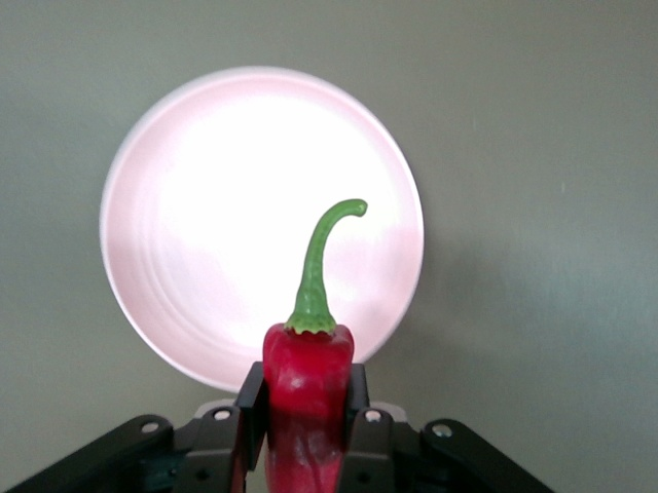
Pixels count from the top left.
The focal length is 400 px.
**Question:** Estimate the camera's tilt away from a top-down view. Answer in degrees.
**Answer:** 4

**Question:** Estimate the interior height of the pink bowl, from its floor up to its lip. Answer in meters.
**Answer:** 0.020

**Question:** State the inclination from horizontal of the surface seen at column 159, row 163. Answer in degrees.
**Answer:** 22

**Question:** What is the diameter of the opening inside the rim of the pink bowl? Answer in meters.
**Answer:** 0.184

